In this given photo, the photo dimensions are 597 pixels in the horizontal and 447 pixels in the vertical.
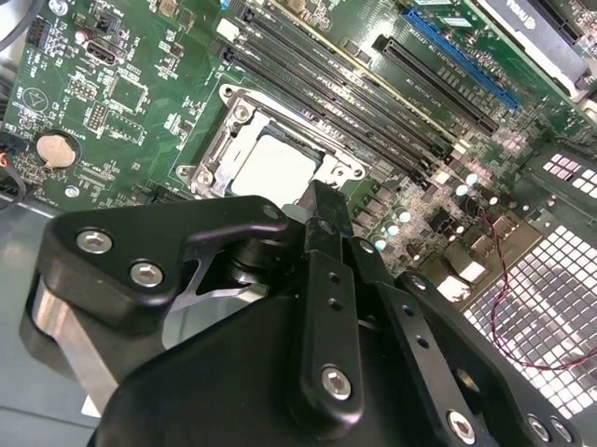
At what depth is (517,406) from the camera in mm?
80

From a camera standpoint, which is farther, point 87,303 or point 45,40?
point 45,40

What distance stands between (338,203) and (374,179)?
0.334ft

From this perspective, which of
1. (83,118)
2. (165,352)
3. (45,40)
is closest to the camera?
(165,352)

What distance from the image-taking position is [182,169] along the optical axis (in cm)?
22.9

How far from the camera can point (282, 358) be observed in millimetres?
74

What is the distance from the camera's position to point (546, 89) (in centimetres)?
15.8

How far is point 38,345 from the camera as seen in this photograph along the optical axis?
7.9 cm

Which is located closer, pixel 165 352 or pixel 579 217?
pixel 165 352

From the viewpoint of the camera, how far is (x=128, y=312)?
6.7cm

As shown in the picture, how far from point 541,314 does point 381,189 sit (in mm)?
121

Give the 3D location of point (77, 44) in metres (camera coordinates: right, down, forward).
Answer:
(-0.113, -0.091, 0.189)

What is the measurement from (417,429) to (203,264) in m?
0.062

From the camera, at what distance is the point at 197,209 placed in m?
0.098

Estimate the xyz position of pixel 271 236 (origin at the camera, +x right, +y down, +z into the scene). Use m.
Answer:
(-0.008, 0.005, 0.111)

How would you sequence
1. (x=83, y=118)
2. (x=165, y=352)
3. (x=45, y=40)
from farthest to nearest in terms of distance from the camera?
(x=83, y=118) > (x=45, y=40) > (x=165, y=352)

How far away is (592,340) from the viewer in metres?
0.191

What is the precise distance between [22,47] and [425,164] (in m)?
0.239

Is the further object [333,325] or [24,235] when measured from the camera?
[24,235]

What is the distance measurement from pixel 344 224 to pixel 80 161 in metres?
0.172

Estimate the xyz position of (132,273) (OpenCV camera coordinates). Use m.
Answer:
(-0.032, 0.010, 0.071)

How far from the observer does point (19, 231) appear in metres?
0.207
